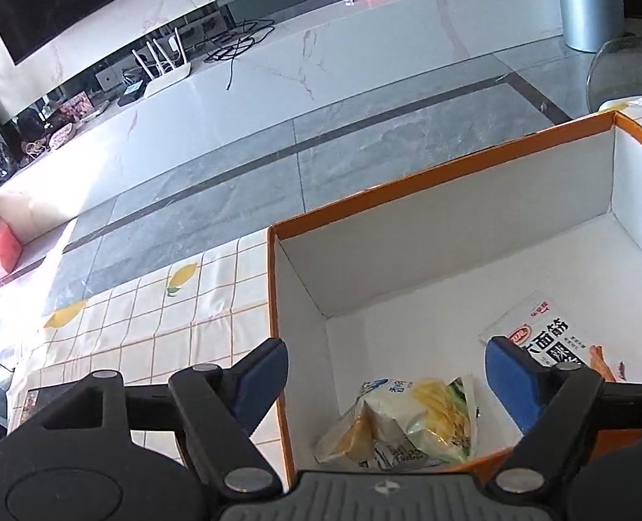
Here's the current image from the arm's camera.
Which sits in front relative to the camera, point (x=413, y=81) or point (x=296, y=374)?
Point (x=296, y=374)

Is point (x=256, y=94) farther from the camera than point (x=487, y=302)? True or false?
True

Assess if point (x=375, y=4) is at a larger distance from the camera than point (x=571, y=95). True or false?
True

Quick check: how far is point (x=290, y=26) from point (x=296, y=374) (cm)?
150 cm

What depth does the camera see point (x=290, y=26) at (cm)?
147 cm

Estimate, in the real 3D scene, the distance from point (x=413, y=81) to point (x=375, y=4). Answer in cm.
30 cm

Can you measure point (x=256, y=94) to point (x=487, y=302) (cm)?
136 cm

